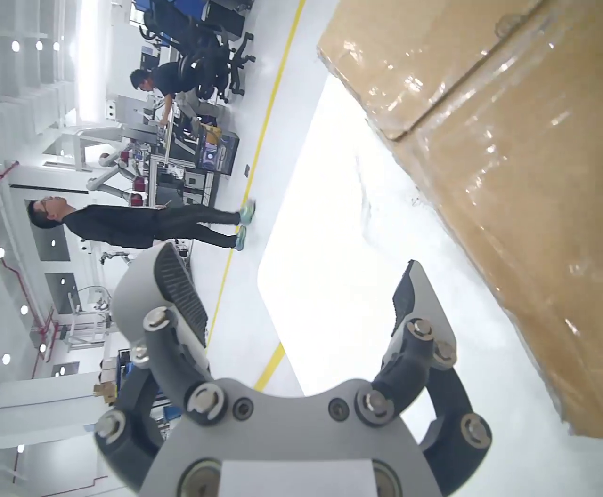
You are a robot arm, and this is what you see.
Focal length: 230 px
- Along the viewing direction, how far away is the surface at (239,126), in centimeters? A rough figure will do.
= 265
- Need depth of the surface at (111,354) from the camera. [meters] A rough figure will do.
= 5.47
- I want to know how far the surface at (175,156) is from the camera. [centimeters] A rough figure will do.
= 284
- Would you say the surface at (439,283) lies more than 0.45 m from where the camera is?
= no
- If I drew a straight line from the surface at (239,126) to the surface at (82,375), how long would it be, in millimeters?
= 6923
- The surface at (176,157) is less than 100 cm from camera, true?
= no
